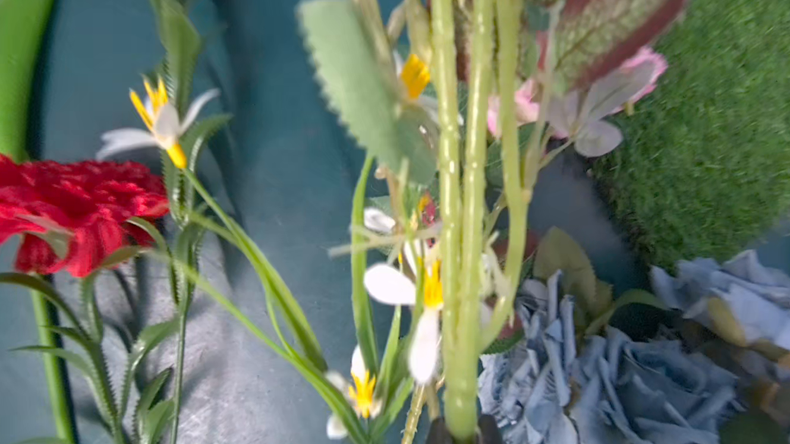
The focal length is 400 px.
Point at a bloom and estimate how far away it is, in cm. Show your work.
Location: (68, 205)
Endpoints: (38, 272), (44, 161)
Size in pixels = sqrt((44 - 38)^2 + (272 - 161)^2) = 111 px
Actual size ≈ 4.6 cm
Depth = focal length * actual size / size in pixels = 400 * 4.6 / 111 = 16.6 cm
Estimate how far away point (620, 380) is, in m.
0.21
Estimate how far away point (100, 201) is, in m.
0.16
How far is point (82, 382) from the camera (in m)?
0.19
